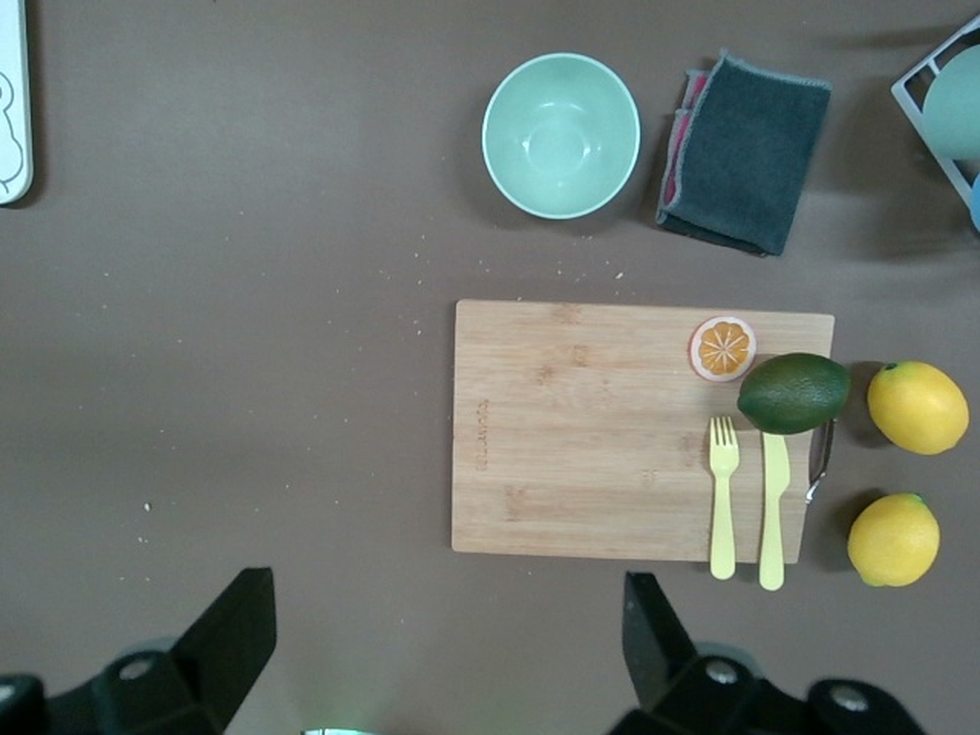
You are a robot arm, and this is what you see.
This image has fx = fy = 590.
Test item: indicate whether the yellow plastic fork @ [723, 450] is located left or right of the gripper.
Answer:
Right
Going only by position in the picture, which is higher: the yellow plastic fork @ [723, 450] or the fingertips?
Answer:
The yellow plastic fork @ [723, 450]
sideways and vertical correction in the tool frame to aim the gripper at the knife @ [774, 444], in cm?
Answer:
Right: 26.4 cm / down: 4.9 cm
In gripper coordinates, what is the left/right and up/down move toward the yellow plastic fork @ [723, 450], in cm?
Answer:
Right: 21.6 cm / down: 5.3 cm
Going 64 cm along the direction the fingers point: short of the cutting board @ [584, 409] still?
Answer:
Nope
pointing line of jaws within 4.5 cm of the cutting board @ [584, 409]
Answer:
Nope
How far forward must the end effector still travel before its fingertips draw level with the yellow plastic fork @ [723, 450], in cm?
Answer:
35.0 cm
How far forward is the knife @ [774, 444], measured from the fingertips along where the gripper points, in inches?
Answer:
14.0 in
